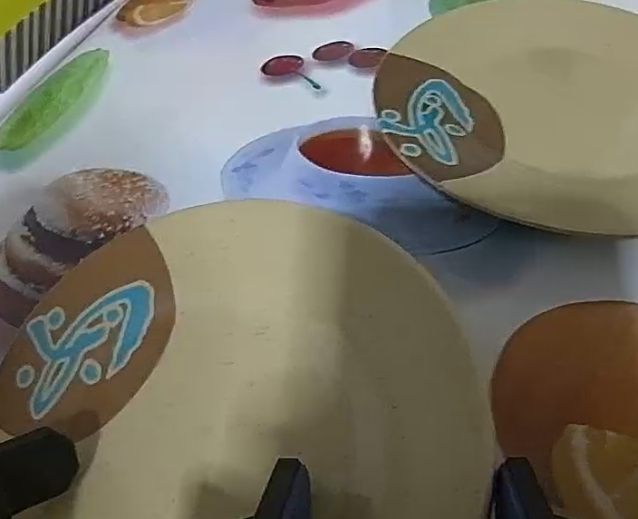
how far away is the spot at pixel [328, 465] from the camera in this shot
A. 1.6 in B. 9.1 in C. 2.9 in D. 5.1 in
D.
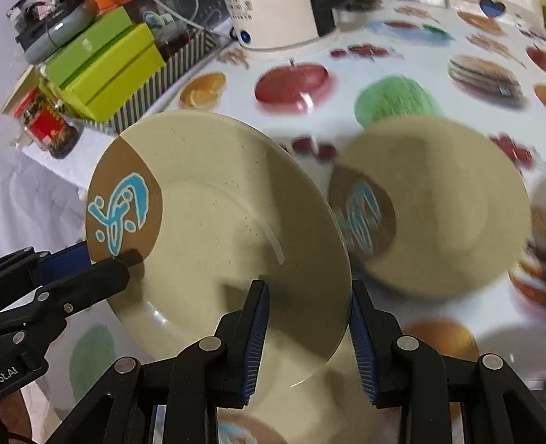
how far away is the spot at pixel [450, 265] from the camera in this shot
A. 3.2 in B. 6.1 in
B.
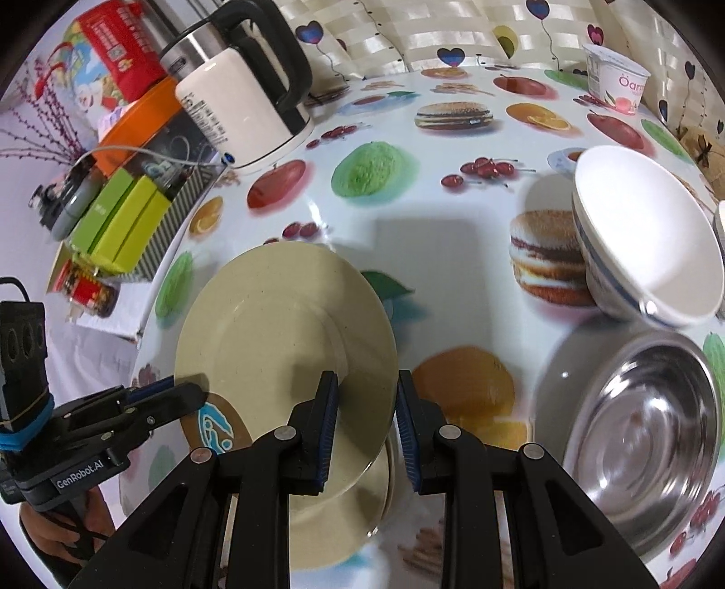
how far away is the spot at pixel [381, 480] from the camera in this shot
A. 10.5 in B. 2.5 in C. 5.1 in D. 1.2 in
C.
